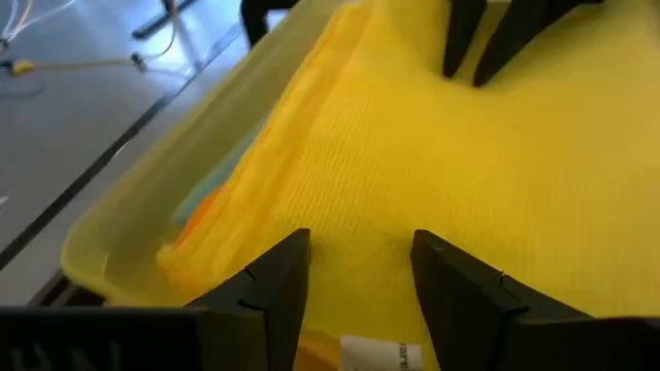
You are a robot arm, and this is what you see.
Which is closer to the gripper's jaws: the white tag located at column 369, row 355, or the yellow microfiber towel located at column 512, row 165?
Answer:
the white tag
